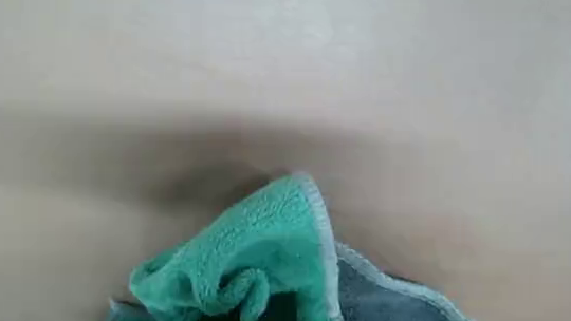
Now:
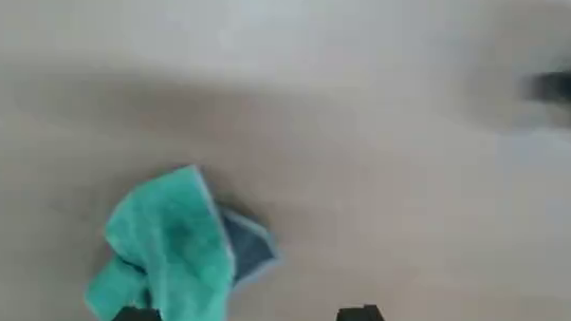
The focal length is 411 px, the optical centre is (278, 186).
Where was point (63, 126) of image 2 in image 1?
out of view
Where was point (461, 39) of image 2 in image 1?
out of view
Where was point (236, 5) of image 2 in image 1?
out of view
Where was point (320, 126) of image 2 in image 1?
out of view
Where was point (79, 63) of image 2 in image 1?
out of view
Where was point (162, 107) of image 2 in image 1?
out of view
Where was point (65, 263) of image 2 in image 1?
out of view
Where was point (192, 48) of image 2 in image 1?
out of view
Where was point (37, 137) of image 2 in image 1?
out of view
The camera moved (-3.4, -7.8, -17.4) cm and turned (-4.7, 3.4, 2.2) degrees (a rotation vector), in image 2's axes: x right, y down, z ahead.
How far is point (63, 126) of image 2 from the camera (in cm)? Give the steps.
Same point in image 1: out of view, so can't triangulate
Estimated depth: about 27.5 cm
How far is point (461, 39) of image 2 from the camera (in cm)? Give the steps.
Same point in image 1: out of view, so can't triangulate
Estimated depth: about 29.1 cm
